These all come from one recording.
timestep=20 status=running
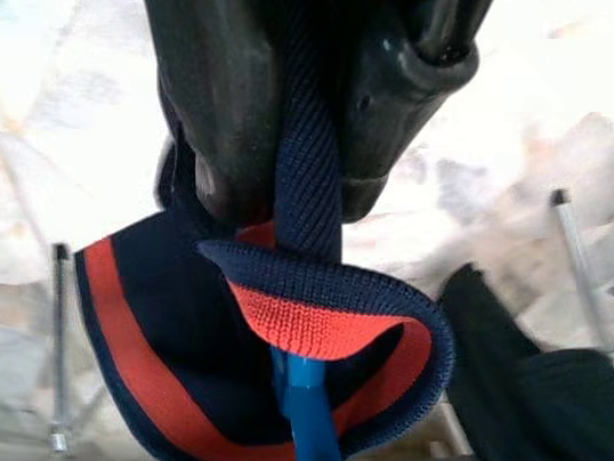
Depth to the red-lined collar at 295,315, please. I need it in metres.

0.067

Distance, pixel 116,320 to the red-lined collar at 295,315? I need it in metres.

0.084

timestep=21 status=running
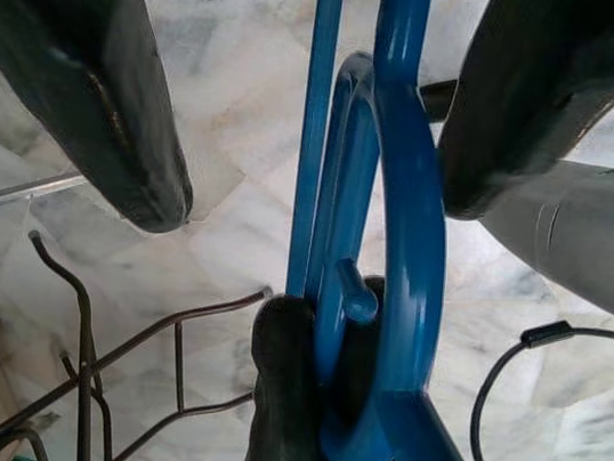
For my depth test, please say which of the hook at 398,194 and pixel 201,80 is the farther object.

pixel 201,80

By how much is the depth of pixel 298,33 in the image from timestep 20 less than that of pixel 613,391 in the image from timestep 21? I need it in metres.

1.039

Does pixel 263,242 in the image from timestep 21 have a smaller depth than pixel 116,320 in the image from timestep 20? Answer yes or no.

No.

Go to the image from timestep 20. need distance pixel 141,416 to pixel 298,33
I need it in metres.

0.100

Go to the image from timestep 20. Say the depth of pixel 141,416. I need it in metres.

0.113

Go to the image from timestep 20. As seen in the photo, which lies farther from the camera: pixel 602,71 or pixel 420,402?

pixel 602,71

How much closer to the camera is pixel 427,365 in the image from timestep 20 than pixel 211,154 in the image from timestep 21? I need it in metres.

0.827

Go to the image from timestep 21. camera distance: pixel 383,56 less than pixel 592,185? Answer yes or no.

Yes.

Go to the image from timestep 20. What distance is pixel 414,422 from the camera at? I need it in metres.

0.089

